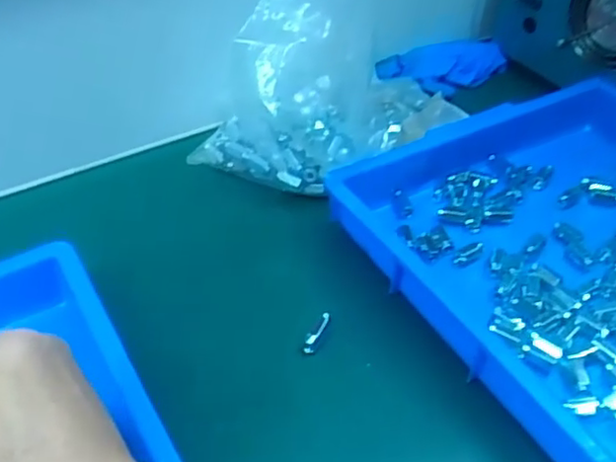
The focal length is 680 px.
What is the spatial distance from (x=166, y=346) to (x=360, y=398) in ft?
0.45

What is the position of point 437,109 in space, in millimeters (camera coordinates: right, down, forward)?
(102, -96, 537)

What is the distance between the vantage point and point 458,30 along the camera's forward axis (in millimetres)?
701

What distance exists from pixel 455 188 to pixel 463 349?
0.528 ft

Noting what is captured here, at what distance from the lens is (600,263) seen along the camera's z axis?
1.589 ft

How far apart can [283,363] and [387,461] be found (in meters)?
0.09

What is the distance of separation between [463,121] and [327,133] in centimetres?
11.0

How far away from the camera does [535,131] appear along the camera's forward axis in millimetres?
580

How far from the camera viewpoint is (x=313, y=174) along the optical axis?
52.5cm

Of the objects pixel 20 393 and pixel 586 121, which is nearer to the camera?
pixel 20 393

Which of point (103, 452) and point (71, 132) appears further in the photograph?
point (71, 132)

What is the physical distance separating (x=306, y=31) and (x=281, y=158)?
10.0 centimetres

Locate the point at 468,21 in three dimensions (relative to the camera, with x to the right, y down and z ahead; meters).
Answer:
(0.163, -0.213, 0.693)

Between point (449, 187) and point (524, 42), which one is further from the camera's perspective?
point (524, 42)

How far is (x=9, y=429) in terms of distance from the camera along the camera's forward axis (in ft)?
0.84

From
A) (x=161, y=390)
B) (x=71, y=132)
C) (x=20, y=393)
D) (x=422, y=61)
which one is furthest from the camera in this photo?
(x=422, y=61)

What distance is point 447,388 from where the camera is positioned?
41.6 cm

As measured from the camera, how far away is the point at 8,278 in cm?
42.8

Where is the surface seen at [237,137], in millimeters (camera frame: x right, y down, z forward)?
(-58, -77, 560)

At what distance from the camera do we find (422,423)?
15.99 inches

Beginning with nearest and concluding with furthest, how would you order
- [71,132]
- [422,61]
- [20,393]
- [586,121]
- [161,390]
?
1. [20,393]
2. [161,390]
3. [71,132]
4. [586,121]
5. [422,61]

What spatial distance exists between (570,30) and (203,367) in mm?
434

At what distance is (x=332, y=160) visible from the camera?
1.724 ft
